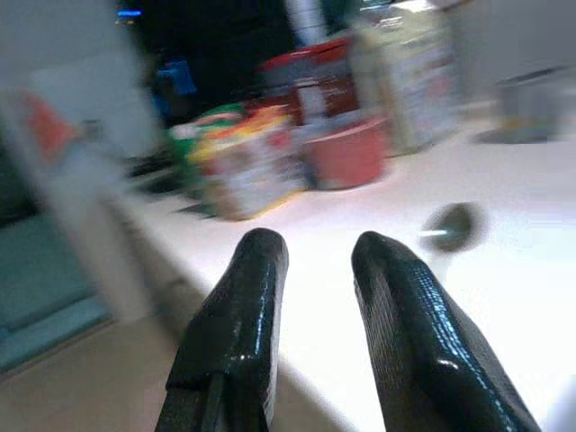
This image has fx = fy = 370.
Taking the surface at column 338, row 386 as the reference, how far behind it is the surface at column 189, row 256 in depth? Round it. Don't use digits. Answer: Twenty-eight centimetres.
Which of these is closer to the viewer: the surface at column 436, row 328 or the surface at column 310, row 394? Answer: The surface at column 436, row 328.
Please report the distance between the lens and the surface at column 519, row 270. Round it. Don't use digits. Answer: Twenty-five centimetres.
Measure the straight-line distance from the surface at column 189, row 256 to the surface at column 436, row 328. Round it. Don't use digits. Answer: Forty-five centimetres.
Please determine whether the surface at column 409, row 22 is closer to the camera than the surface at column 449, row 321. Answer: No.
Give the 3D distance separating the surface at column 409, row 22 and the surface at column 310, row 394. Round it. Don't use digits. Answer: Fifty-nine centimetres.
